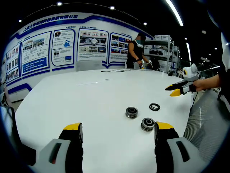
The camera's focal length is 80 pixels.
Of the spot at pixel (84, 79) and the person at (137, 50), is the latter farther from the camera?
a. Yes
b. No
a. Yes

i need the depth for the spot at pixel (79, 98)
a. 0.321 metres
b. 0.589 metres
a. 0.321 metres

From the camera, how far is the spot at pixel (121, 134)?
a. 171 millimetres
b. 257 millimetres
a. 171 millimetres

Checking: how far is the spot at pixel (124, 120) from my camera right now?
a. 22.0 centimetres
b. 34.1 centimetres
a. 22.0 centimetres

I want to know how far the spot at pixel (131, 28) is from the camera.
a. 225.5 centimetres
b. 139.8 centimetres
a. 225.5 centimetres

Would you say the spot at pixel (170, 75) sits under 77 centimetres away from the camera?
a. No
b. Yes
a. No

